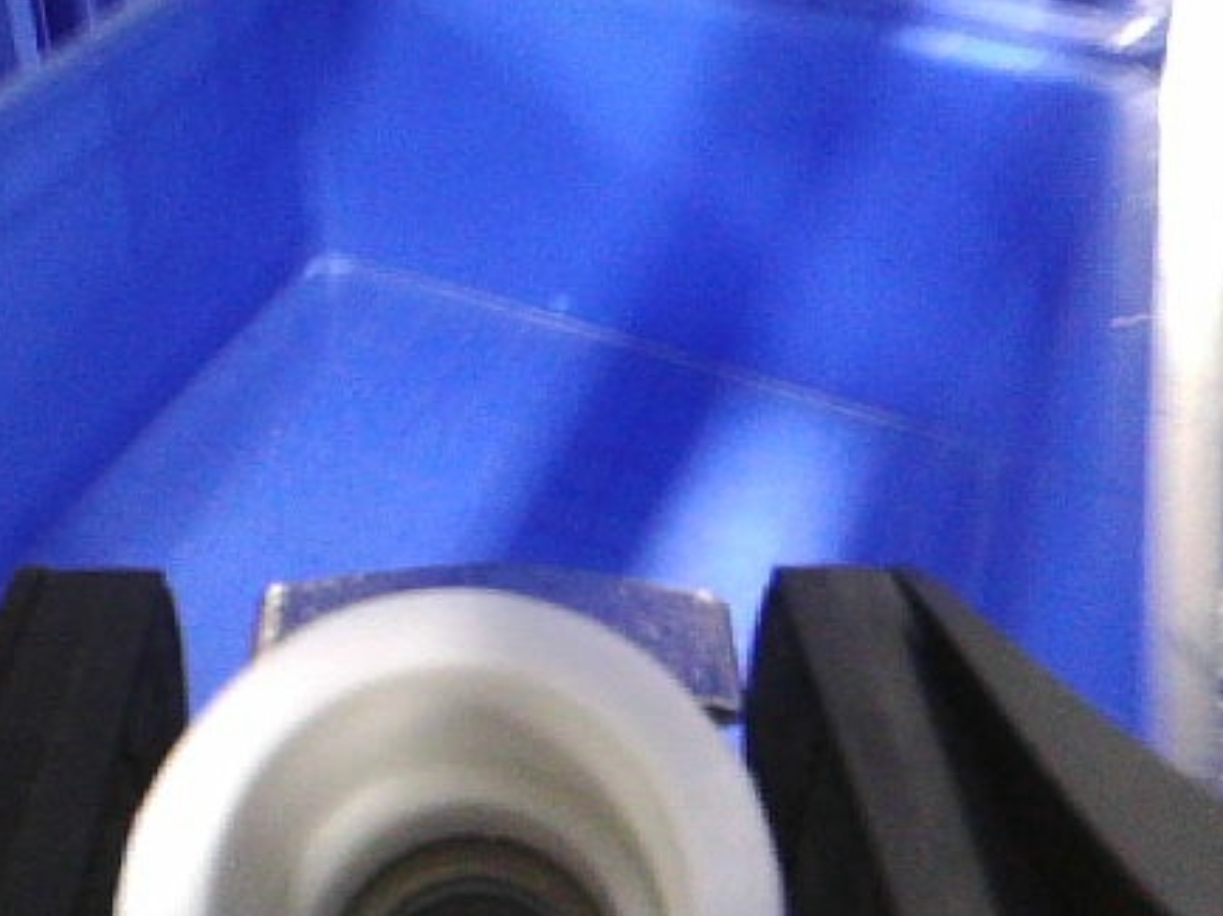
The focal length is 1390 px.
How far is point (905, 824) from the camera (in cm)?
8.2
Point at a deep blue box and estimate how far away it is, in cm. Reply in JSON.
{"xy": [348, 263], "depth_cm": 56.1}
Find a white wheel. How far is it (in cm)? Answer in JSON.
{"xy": [455, 799], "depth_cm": 10.1}
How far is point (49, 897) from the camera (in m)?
0.075
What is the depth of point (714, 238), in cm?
51.4
